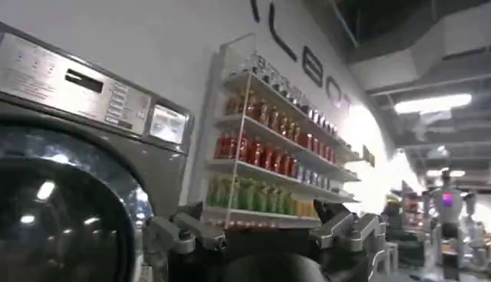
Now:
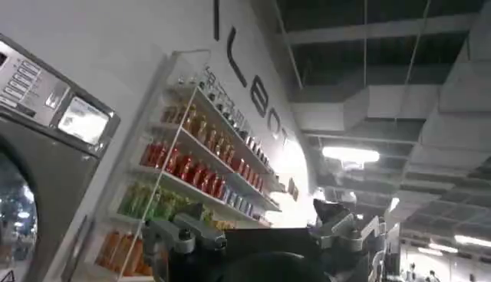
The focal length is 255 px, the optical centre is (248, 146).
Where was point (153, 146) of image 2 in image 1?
[223, 139]
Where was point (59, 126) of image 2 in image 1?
[150, 132]
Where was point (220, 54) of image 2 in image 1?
[264, 35]
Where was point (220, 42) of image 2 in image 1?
[262, 22]
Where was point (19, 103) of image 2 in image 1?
[119, 119]
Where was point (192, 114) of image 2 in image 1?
[251, 101]
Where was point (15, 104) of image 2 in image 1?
[117, 121]
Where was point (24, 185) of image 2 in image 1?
[138, 187]
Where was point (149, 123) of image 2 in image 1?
[214, 119]
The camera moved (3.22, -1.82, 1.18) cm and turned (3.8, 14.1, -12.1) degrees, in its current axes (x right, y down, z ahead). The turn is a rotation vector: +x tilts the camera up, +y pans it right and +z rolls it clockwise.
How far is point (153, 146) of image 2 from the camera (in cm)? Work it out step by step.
In image 1: (223, 139)
Lens distortion: small
With the camera's turn undone = (223, 139) rotated by (-3.8, -14.1, 12.1) degrees = (158, 144)
Parallax in x = 158 - 153 = 5 px, too small to triangulate
Depth ≈ 185.5 cm
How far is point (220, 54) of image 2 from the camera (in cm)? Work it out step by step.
In image 1: (264, 35)
Lens distortion: small
With the camera's turn undone = (264, 35) rotated by (-3.8, -14.1, 12.1) degrees = (222, 53)
Parallax in x = 222 - 220 = 2 px, too small to triangulate
Depth ≈ 271.4 cm
